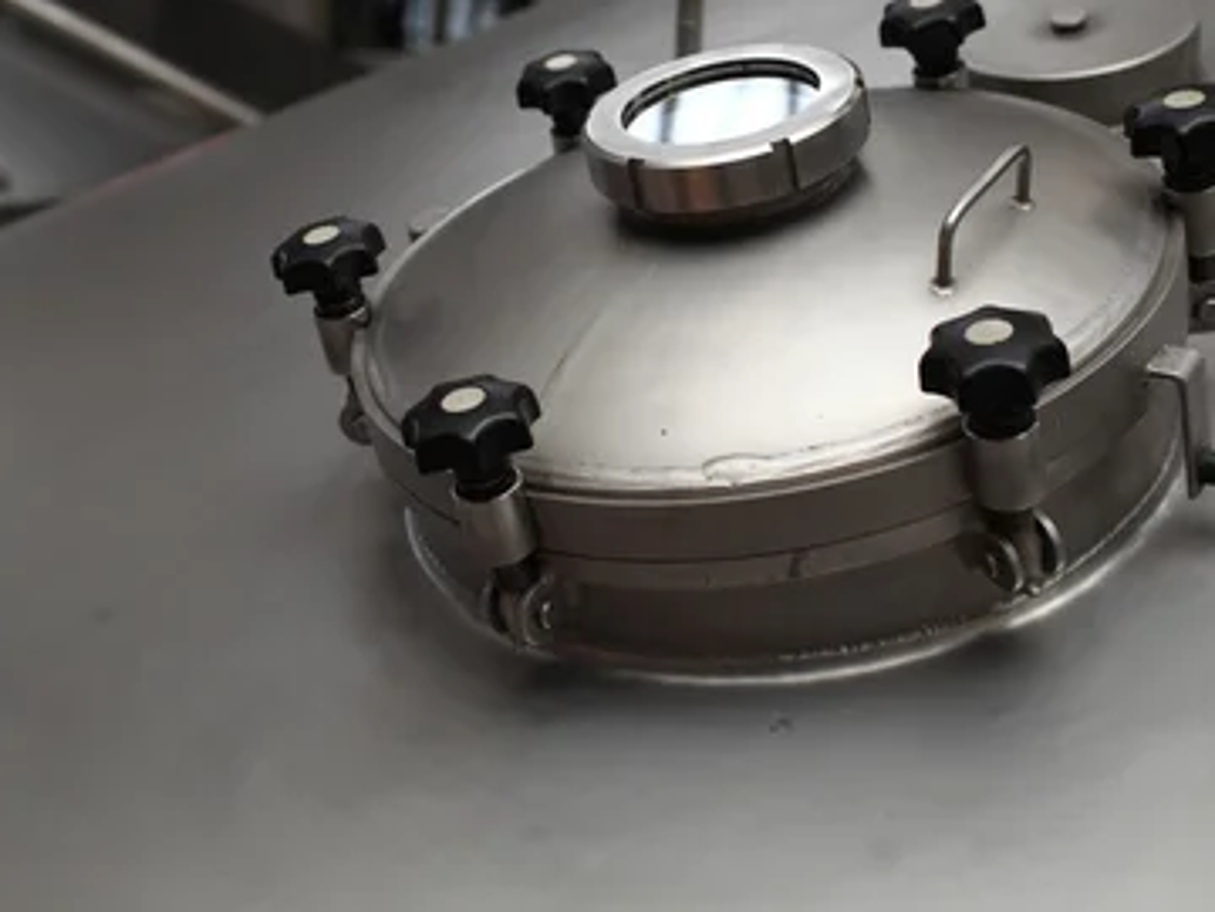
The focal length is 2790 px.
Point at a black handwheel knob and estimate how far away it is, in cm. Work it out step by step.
Position in the image: (993, 366)
Endpoints: (923, 380), (1068, 356)
Apparent size = √((1068 - 923)² + (380 - 356)²) = 147 px
True size ≈ 7.5 cm
Distance from the camera = focal length · true size / apparent size = 2790 · 7.5 / 147 = 142.3 cm
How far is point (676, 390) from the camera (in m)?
1.510
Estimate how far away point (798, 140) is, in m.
1.547
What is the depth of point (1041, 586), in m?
1.483
